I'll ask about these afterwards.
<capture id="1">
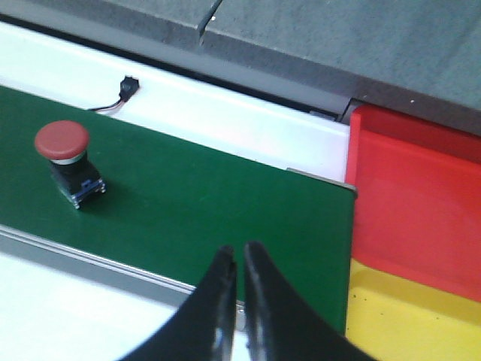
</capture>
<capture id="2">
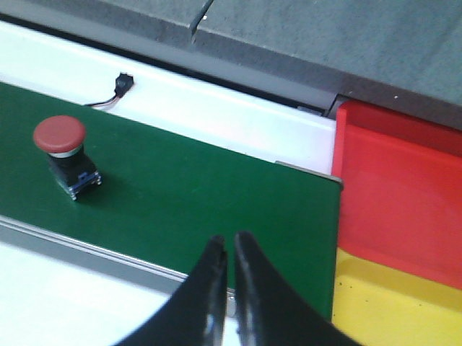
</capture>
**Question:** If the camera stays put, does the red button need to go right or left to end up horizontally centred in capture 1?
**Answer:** Right.

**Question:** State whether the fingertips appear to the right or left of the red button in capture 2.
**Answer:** Right.

